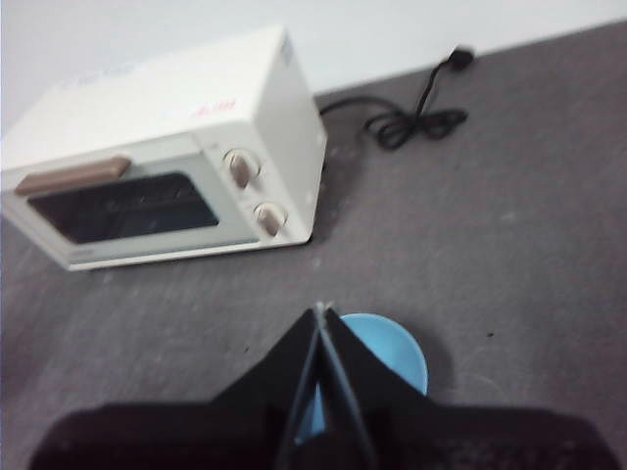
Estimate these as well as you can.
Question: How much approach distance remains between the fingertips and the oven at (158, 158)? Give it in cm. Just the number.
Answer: 33

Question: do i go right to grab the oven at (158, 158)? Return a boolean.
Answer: false

